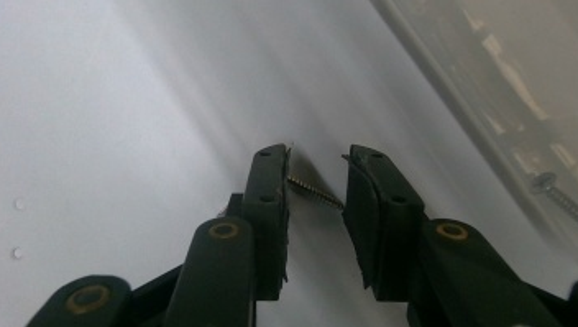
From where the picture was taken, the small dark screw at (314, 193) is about 111 millimetres away.
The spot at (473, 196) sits 111 millimetres from the camera.
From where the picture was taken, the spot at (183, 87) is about 114 millimetres away.
